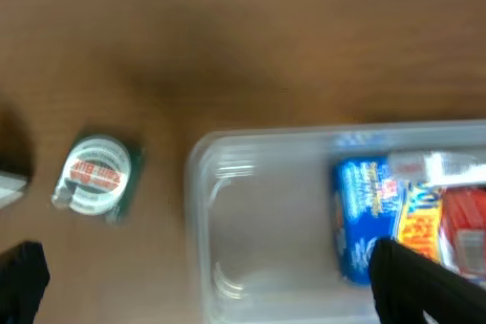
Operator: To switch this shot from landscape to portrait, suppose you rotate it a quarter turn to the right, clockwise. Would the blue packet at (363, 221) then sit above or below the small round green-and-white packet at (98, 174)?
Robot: below
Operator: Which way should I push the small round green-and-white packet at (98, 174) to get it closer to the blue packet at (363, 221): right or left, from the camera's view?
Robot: right
